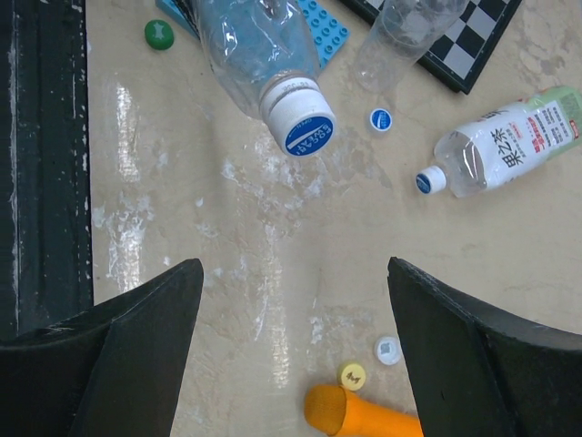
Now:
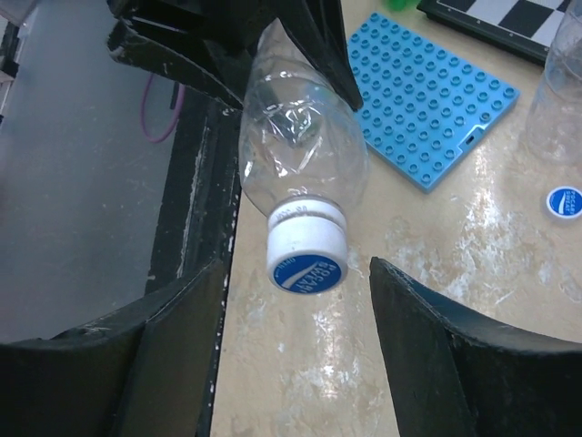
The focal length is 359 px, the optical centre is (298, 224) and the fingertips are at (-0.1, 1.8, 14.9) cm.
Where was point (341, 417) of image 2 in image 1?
[235, 307]
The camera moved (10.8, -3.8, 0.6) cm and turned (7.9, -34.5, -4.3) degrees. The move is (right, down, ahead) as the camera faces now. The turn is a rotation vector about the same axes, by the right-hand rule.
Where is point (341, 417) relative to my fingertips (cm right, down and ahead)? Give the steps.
Match in image 1: (235, 307)
Lens distortion: small
Without the rotation = (235, 307) rotated by (-7.9, 34.5, 4.3) degrees = (455, 375)
Disparity in x = 455 - 341 = 114 px
Pixels from centre = 455 - 298 = 157 px
Depth = (focal length · move right - pixels from centre · move ahead) / disparity = (359 · 10.8 - 157 · 0.6) / 114 = (3877.2 - 94.2) / 114 = 3783 / 114 = 33.2 cm
Right of the camera ≈ 4.0 cm
Down from the camera ≈ 18.1 cm
From the fingertips = (right, down, depth) - fingertips = (4.0, 18.1, 33.2) - (-0.1, 1.8, 14.9) = (4.1, 16.3, 18.3) cm
Between the fingers? no
